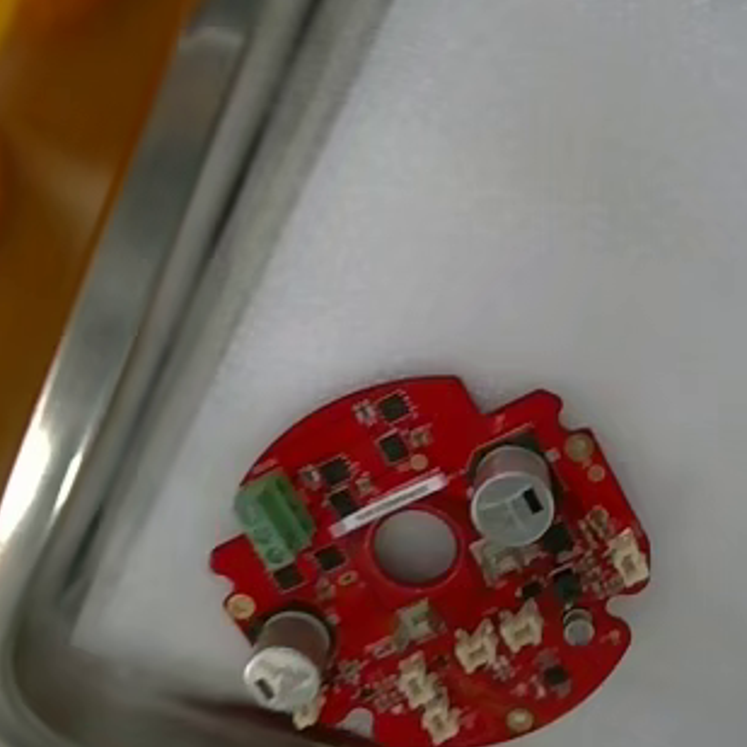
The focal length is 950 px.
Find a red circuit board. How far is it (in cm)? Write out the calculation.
Position in the image: (491, 641)
Endpoints: (325, 623), (612, 474)
Size in pixels = √((612 − 325)² + (623 − 474)²) = 323 px
Physical size ≈ 7.3 cm
Depth = focal length × physical size ÷ size in pixels = 950 × 7.3 ÷ 323 = 21.5 cm
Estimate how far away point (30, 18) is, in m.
0.166
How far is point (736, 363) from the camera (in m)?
0.197
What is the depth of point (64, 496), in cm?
18.5
